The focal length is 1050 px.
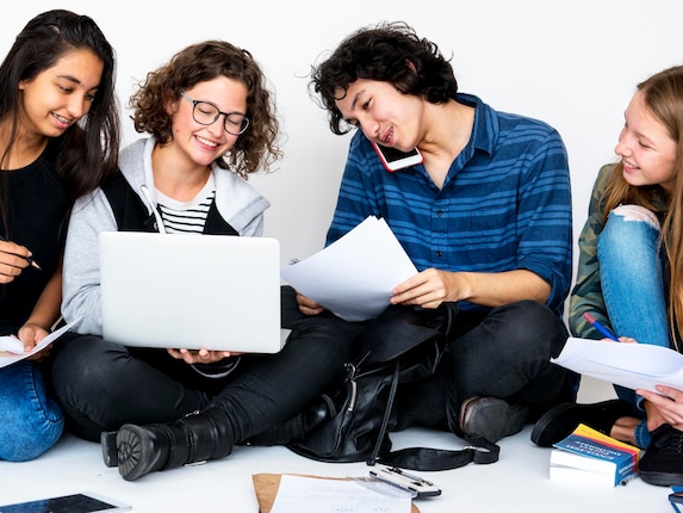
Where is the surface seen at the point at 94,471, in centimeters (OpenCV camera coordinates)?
(-52, 45, 222)

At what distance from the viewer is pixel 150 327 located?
2208 millimetres

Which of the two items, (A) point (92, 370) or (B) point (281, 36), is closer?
(A) point (92, 370)

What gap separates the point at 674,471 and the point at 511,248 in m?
0.71

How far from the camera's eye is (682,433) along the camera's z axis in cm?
229

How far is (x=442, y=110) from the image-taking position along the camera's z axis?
2.73m

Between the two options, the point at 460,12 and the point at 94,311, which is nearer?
the point at 94,311

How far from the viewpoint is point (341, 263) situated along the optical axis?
2242 millimetres

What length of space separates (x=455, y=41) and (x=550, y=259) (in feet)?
3.89

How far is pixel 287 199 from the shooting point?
3550 mm

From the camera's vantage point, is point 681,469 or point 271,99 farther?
point 271,99

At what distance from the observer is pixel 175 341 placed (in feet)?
7.25

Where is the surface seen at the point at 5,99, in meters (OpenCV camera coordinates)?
(-0.77, -0.36, 2.41)

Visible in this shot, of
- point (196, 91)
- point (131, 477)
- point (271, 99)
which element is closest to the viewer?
point (131, 477)

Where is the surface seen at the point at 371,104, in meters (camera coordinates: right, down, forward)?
(0.07, -0.38, 2.63)

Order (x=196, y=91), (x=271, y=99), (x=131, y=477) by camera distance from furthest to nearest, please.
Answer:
(x=271, y=99)
(x=196, y=91)
(x=131, y=477)

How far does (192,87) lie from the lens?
8.41ft

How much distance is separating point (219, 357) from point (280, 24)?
4.95ft

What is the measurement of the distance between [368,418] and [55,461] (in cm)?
70

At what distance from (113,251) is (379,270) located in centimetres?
56

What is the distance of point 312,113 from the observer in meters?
3.50

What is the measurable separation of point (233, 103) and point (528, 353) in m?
0.92

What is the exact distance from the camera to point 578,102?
3572 mm
